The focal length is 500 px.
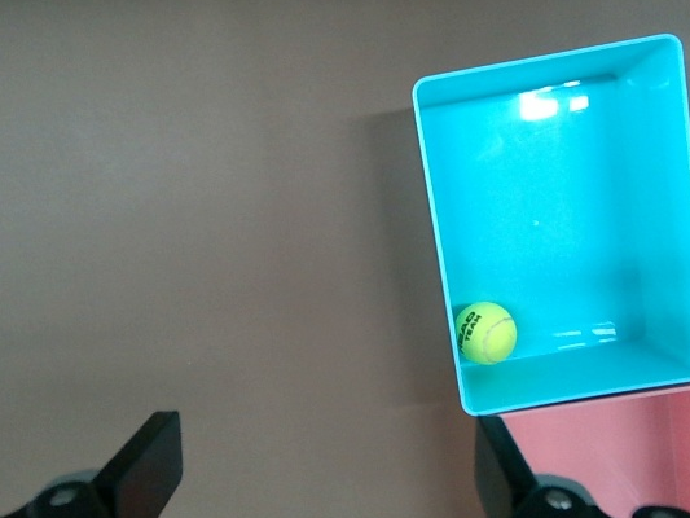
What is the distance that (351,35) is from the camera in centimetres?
53.2

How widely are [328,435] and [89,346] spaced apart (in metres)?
0.298

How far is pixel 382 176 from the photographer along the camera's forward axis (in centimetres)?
55.0

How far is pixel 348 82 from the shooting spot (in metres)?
0.539

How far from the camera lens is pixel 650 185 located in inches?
19.56

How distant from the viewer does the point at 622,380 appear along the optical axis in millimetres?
479

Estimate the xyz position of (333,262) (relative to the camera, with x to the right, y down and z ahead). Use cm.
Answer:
(-1.3, 0.3, 56.7)

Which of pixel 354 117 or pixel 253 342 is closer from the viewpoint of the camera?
pixel 354 117

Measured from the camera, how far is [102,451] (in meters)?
0.615

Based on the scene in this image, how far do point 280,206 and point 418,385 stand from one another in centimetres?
25.8

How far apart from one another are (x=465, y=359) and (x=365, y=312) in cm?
12.3

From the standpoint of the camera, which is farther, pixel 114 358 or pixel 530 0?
pixel 114 358

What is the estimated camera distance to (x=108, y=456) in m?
0.615

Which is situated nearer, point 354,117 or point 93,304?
point 354,117

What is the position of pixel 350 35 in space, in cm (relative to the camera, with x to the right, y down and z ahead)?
(0.6, -24.1, 53.2)

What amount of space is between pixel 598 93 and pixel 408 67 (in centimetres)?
20.8

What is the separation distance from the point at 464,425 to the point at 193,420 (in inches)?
12.51

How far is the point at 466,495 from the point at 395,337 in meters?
0.210

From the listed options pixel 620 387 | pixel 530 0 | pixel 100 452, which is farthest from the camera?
pixel 100 452

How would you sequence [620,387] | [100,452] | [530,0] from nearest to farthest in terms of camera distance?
[620,387]
[530,0]
[100,452]

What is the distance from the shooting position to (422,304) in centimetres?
56.7

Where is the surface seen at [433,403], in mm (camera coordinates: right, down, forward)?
(102, 167, 581)

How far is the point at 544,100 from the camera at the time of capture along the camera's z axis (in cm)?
52.8
